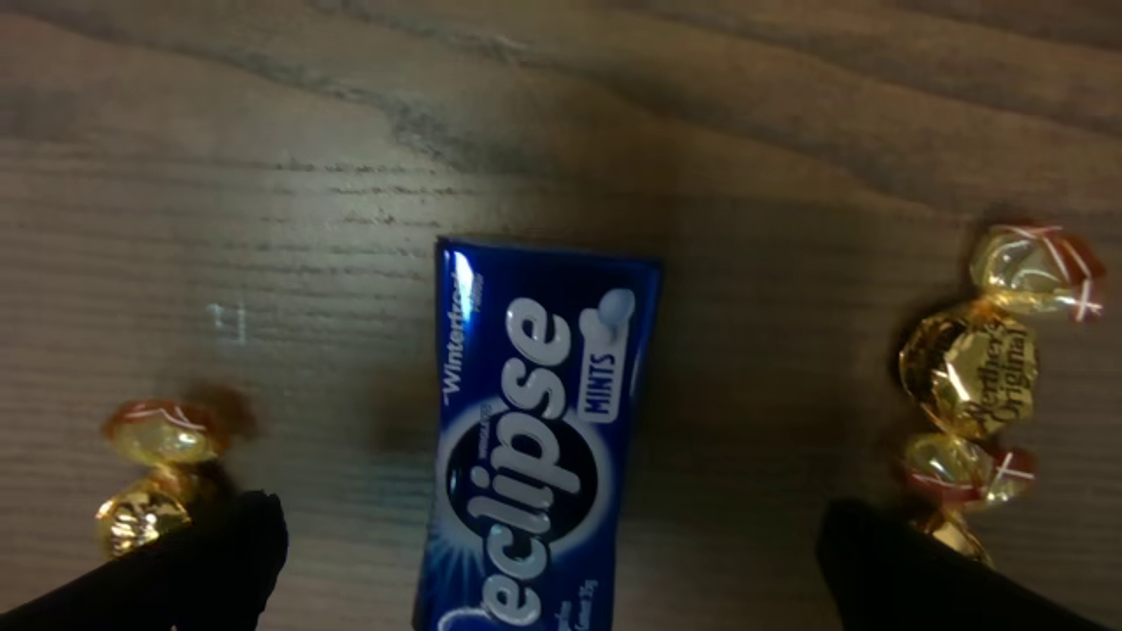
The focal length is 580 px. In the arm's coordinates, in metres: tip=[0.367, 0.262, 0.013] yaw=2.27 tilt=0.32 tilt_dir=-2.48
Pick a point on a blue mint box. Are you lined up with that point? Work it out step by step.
Blue mint box: pixel (533, 421)
Spot straight below the gripper: (559, 497)
Error right in the image ≈ -0.005 m
Error up in the image ≈ 0.014 m
Image right, in the arm's axes = (cos(yaw), sin(yaw)) = (cos(2.27), sin(2.27)) = (-0.644, 0.765)
Image up, in the arm's axes = (-sin(yaw), cos(yaw)) = (-0.765, -0.644)
Move = error right · image right + error up · image up = -0.005 · (-0.644, 0.765) + 0.014 · (-0.765, -0.644) = (-0.007, -0.013) m
New position = tip + move = (0.367, 0.262) + (-0.007, -0.013) = (0.360, 0.249) m
Length of the move = √((-0.007)² + (-0.013)²) = 0.015 m
Lined up (within 0.02 m)? 0.015 < 0.02, so yes
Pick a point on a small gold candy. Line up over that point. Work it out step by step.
Small gold candy: pixel (141, 517)
Spot straight below the gripper: (559, 497)
Error right in the image ≈ -0.084 m
Error up in the image ≈ -0.014 m
Image right, in the arm's axes = (cos(yaw), sin(yaw)) = (cos(2.27), sin(2.27)) = (-0.644, 0.765)
Image up, in the arm's axes = (-sin(yaw), cos(yaw)) = (-0.765, -0.644)
Move = error right · image right + error up · image up = -0.084 · (-0.644, 0.765) + (-0.014) · (-0.765, -0.644) = (0.065, -0.055) m
New position = tip + move = (0.367, 0.262) + (0.065, -0.055) = (0.432, 0.207) m
Length of the move = √(0.065² + (-0.055)²) = 0.085 m
Lined up before moving (within 0.02 m)? 0.085 ≥ 0.02, so no
